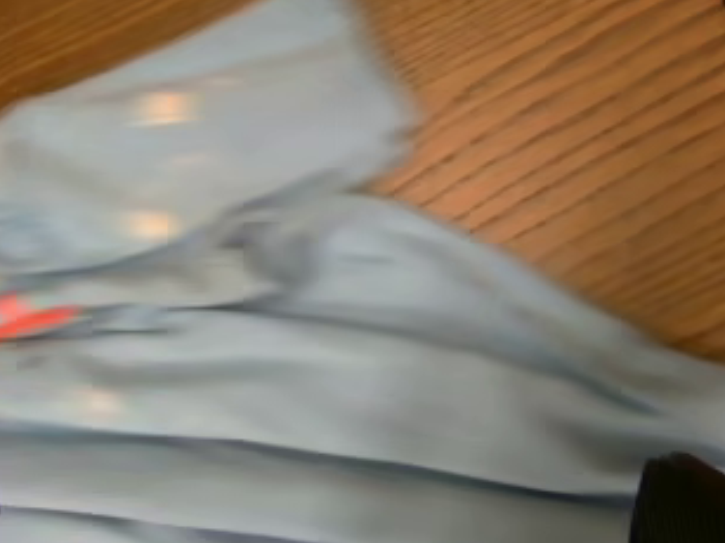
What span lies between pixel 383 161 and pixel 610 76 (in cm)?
9.5

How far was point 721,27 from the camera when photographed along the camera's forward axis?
0.964 ft

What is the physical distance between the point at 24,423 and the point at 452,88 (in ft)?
0.786

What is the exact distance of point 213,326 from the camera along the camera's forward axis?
12.86 inches

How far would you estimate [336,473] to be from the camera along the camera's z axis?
0.316 meters

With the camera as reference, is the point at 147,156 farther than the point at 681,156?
Yes

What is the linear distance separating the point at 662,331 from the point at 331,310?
0.415ft

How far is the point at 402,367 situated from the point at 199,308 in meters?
0.090

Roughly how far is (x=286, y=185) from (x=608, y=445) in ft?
0.530

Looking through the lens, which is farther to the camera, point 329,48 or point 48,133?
point 48,133

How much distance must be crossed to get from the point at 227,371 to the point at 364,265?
0.074 meters

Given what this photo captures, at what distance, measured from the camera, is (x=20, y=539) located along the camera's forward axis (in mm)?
341

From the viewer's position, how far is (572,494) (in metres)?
0.300

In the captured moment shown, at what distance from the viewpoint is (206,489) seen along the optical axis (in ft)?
1.069

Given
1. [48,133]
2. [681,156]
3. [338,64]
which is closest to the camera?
[681,156]

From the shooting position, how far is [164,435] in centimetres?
33.0

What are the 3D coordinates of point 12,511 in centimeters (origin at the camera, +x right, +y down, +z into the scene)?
(-15.7, 10.7, 34.2)

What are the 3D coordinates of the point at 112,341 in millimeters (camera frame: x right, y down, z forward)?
(-111, 31, 335)

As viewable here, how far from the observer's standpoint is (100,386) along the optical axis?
0.336 m

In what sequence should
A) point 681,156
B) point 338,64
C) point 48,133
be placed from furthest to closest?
point 48,133, point 338,64, point 681,156

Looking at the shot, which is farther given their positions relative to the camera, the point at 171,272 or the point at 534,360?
the point at 171,272

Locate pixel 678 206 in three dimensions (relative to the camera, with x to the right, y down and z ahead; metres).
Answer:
(0.119, -0.025, 0.295)

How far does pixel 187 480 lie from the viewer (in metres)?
0.327
